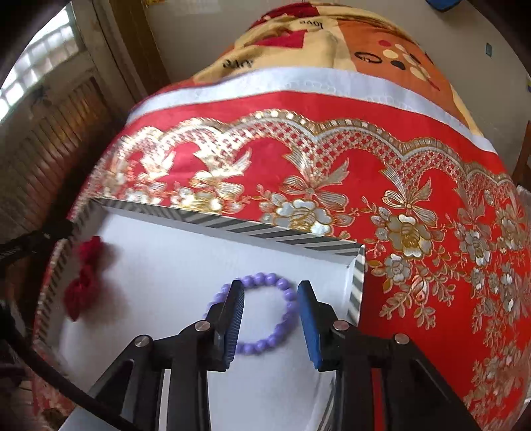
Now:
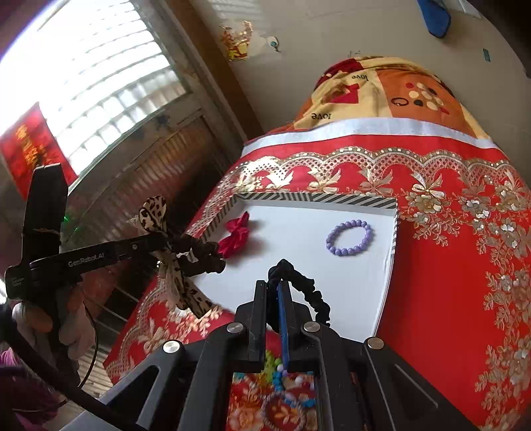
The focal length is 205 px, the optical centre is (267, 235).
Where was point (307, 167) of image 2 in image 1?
[196, 144]
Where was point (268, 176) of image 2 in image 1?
[142, 161]
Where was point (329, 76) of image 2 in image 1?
[266, 19]
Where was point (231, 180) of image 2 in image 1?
[104, 166]
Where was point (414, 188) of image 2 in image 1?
[386, 199]
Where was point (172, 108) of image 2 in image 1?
[56, 75]
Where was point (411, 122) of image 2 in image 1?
[387, 85]
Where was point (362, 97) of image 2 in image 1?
[311, 42]
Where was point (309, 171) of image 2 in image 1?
[198, 151]
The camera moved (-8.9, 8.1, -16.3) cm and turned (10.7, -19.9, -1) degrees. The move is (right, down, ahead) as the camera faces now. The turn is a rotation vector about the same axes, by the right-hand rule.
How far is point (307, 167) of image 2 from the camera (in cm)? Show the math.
Match in image 1: (196, 144)
Lens distortion: too large to triangulate
Estimated depth ≈ 42.6 cm
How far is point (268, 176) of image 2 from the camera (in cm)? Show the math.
Match in image 1: (142, 161)
Lens distortion: too large to triangulate
Estimated depth ≈ 47.9 cm
